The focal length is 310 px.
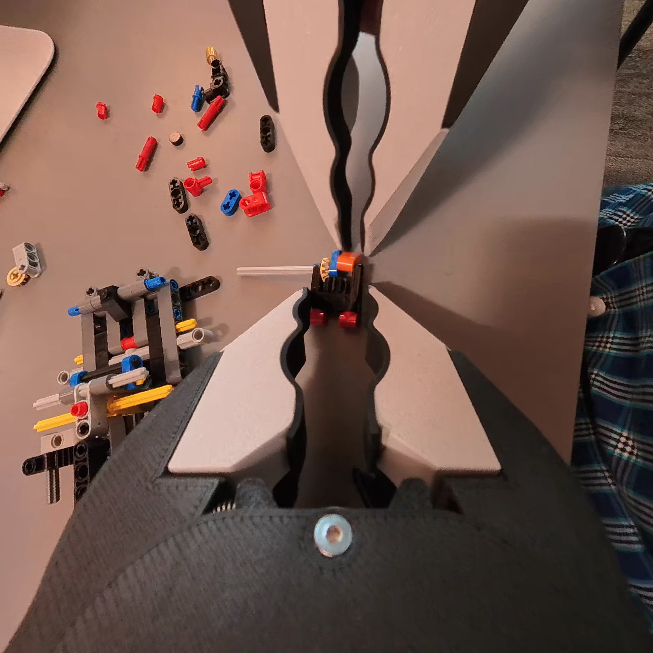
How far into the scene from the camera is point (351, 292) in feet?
0.480

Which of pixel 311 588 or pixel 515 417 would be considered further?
pixel 515 417

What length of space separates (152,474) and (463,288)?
0.140 meters

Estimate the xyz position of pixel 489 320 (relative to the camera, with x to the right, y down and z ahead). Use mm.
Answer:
(76, -3, 140)

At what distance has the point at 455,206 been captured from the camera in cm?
15.5

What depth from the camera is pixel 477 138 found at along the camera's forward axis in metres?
0.160

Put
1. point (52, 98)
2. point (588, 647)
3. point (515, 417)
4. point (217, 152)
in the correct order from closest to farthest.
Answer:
point (588, 647)
point (515, 417)
point (217, 152)
point (52, 98)

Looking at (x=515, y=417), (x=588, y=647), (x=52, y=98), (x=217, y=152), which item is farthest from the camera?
(x=52, y=98)

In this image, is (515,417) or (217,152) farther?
(217,152)

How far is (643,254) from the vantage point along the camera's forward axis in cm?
12.7

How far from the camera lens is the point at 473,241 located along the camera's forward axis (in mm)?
149

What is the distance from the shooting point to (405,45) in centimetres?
8.9

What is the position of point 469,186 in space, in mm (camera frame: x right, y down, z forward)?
(75, -73, 156)

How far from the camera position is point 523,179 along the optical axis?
15.1 cm

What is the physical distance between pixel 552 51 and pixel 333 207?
16.1 centimetres

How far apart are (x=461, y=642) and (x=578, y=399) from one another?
5.49 inches

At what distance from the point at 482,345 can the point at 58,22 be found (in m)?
0.396

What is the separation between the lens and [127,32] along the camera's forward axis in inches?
9.08

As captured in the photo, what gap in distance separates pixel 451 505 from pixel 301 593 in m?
0.032

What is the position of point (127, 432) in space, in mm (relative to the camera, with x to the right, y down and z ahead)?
(-91, 48, 145)

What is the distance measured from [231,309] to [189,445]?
0.347 ft

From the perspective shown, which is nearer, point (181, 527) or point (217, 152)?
point (181, 527)

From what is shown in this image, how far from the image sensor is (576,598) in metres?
0.045
